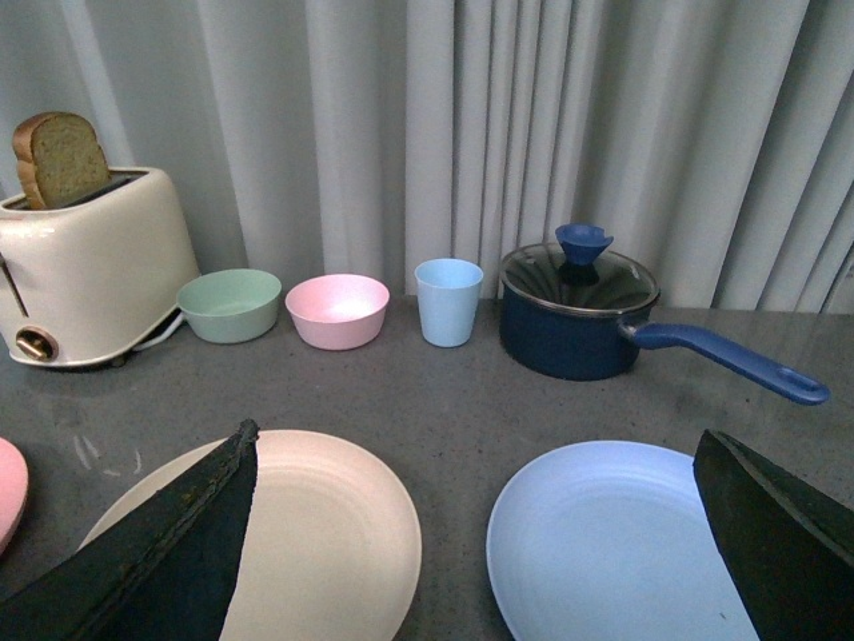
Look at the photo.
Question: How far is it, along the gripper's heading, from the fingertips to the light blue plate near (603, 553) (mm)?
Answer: around 167 millimeters

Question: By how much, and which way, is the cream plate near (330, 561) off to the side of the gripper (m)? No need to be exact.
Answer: left: 0.07 meters

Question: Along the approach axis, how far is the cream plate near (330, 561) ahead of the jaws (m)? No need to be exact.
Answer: around 0.15 meters

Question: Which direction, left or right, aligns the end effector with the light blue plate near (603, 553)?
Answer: right

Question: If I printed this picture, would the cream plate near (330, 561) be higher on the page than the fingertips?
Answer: no

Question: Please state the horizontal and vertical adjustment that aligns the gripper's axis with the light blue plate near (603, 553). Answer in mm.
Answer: right: 116 millimeters, down: 255 millimeters

